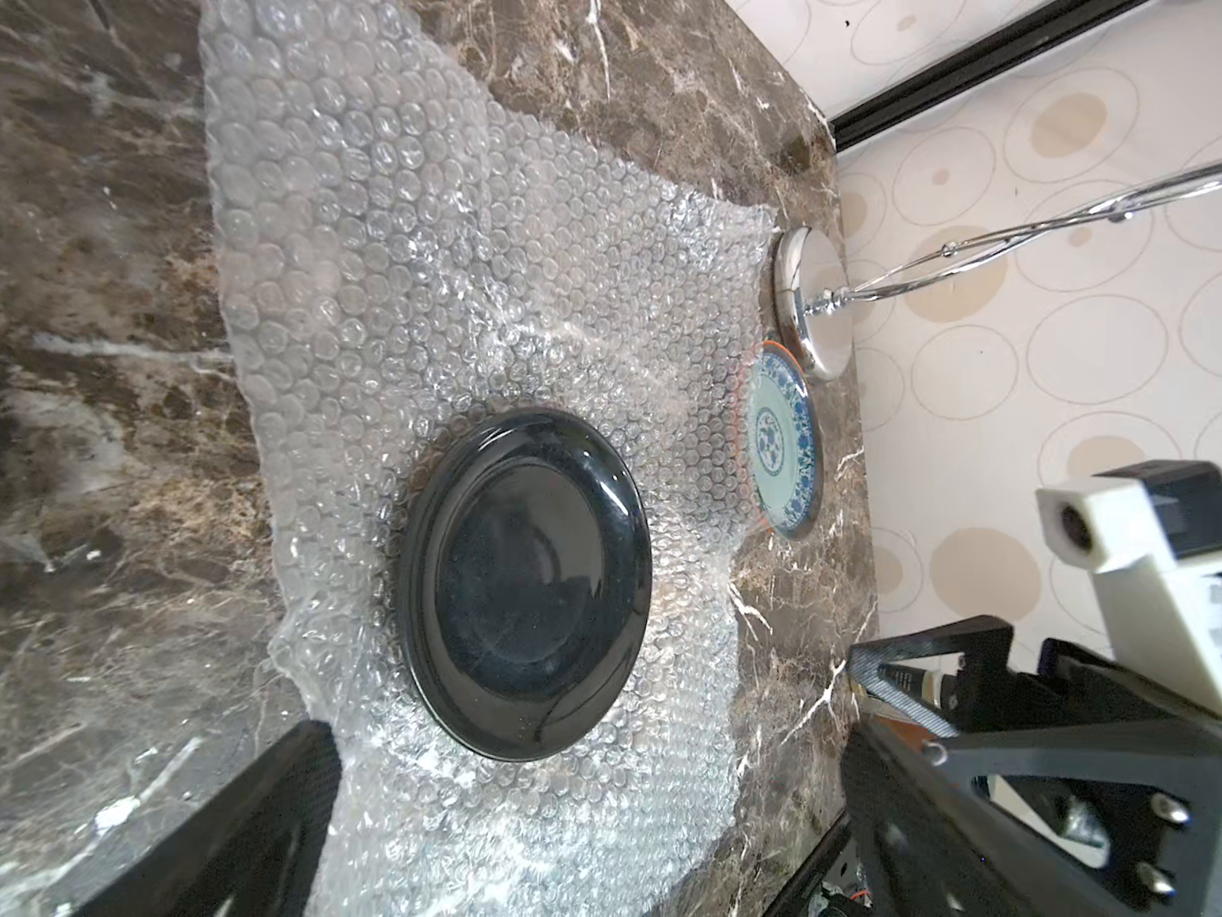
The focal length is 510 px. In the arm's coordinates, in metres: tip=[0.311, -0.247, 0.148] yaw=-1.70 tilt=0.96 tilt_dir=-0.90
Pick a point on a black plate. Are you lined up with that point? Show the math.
Black plate: at (528, 549)
Spot straight below the gripper: (326, 648)
Offset right in the image ≈ 0.092 m
Offset up in the image ≈ 0.033 m
Image right, in the arm's axes = (cos(yaw), sin(yaw)) = (cos(-1.70), sin(-1.70)) = (-0.129, -0.992)
Image up, in the arm's axes = (-sin(yaw), cos(yaw)) = (0.992, -0.129)
Move = offset right × image right + offset up × image up = 0.092 × (-0.129, -0.992) + 0.033 × (0.992, -0.129) = (0.021, -0.096) m
New position = tip + move = (0.311, -0.247) + (0.021, -0.096) = (0.332, -0.343) m
Length of the move = √(0.021² + (-0.096)²) = 0.098 m
Lined up (within 0.02 m)? 0.098 ≥ 0.02, so no
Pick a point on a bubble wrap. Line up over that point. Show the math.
Bubble wrap: at (462, 269)
Spot straight below the gripper: (326, 648)
Offset right in the image ≈ 0.048 m
Offset up in the image ≈ 0.157 m
Image right, in the arm's axes = (cos(yaw), sin(yaw)) = (cos(-1.70), sin(-1.70)) = (-0.129, -0.992)
Image up, in the arm's axes = (-sin(yaw), cos(yaw)) = (0.992, -0.129)
Move = offset right × image right + offset up × image up = 0.048 × (-0.129, -0.992) + 0.157 × (0.992, -0.129) = (0.150, -0.068) m
New position = tip + move = (0.311, -0.247) + (0.150, -0.068) = (0.461, -0.315) m
Length of the move = √(0.150² + (-0.068)²) = 0.165 m
Lined up before moving (within 0.02 m)? 0.165 ≥ 0.02, so no
